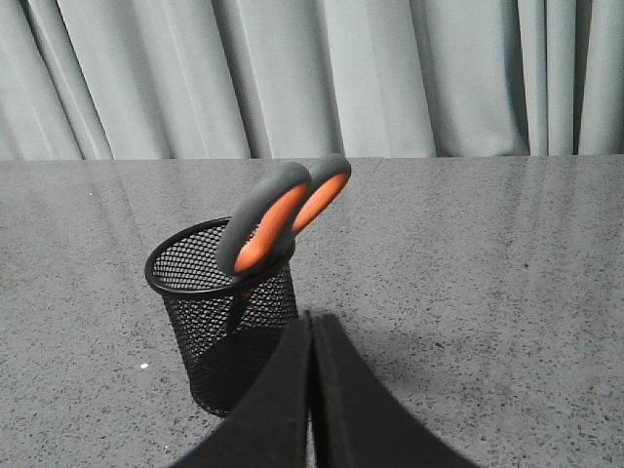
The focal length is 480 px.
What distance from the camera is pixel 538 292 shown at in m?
0.359

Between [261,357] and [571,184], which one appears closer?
[261,357]

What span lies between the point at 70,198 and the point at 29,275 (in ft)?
0.727

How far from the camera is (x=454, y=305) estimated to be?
1.184ft

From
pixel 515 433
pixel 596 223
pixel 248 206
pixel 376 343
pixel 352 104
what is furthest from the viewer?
pixel 352 104

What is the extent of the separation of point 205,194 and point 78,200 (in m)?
0.195

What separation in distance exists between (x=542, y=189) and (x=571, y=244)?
4.58 inches

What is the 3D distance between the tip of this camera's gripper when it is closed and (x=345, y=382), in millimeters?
35

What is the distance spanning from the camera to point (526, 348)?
312 mm

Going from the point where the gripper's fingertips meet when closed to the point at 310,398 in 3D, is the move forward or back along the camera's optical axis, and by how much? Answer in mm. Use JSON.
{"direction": "back", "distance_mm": 31}

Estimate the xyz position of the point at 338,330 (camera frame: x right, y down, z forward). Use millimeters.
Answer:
(5, 23, 103)

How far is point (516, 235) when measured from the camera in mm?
437

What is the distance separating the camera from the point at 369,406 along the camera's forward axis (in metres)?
0.075

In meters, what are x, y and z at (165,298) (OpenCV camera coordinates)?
(-0.085, 0.042, 0.271)

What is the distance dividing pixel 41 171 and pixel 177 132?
26.4cm

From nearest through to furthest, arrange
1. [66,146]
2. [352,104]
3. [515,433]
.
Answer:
[515,433], [352,104], [66,146]

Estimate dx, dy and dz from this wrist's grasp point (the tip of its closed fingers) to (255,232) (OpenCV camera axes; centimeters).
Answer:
(-3.0, -2.8, 11.7)

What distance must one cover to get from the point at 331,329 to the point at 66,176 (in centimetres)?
81.0

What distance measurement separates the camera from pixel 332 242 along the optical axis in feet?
1.559

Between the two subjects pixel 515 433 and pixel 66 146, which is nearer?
pixel 515 433

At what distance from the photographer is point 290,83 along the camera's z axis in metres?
0.671

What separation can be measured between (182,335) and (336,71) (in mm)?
473

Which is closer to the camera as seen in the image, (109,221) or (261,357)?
(261,357)

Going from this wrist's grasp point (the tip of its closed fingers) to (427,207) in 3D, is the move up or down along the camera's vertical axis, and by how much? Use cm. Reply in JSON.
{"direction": "up", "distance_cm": 5.0}

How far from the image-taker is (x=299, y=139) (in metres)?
0.710

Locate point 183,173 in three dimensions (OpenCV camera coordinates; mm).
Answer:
(-201, -77, 727)

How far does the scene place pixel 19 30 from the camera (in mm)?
771
